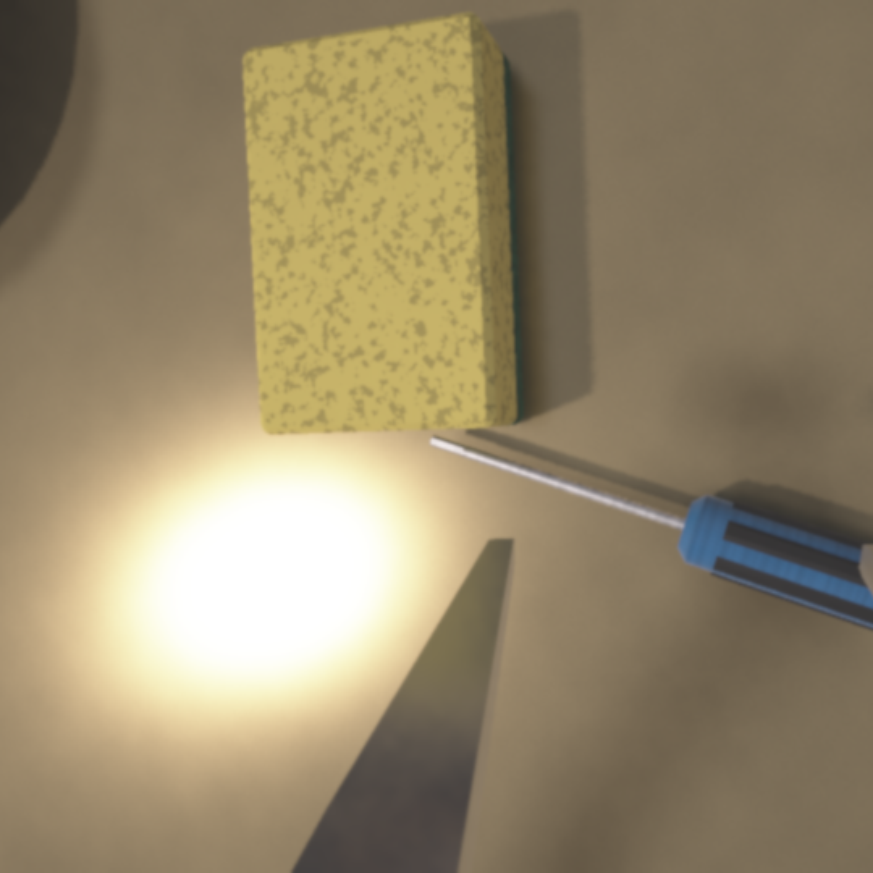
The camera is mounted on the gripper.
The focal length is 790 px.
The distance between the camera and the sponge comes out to 8.1 inches.
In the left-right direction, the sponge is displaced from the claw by 2.7 inches left.
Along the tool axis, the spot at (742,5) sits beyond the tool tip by 4.6 inches.
